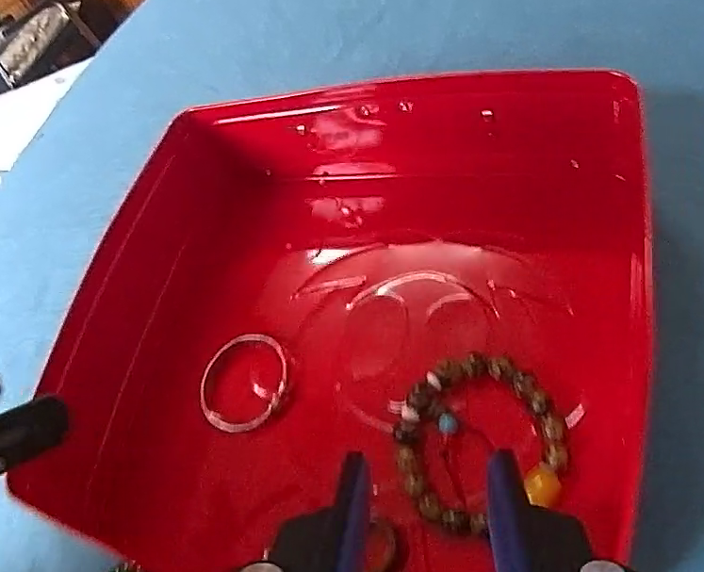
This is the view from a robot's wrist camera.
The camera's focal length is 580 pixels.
Between the surface at x=300, y=233 and the surface at x=673, y=490, what's the distance?
Options: 23.0 cm | 42.4 cm
Answer:
23.0 cm
Quick one: depth of the surface at x=300, y=233?
Options: 84.0 cm | 52.0 cm | 32.2 cm | 135.7 cm
Answer:
32.2 cm
does the surface at x=284, y=348 sit further than 18 cm away from the lens
Options: Yes | No
Answer:
Yes
the depth at the surface at x=598, y=241?
Options: 25.2 cm | 44.9 cm | 14.1 cm
Answer:
25.2 cm
Could you figure out which of the surface at x=122, y=63 and the surface at x=270, y=144 is farther away?
Options: the surface at x=122, y=63 | the surface at x=270, y=144
Answer:
the surface at x=122, y=63
Which of the surface at x=673, y=490 and the surface at x=16, y=298 is at the front, depth-wise?
Options: the surface at x=673, y=490 | the surface at x=16, y=298
Answer:
the surface at x=673, y=490
distance from the surface at x=270, y=144 to the surface at x=284, y=348?
Options: 48.7 cm | 97.7 cm | 12.1 cm | 24.3 cm
Answer:
12.1 cm
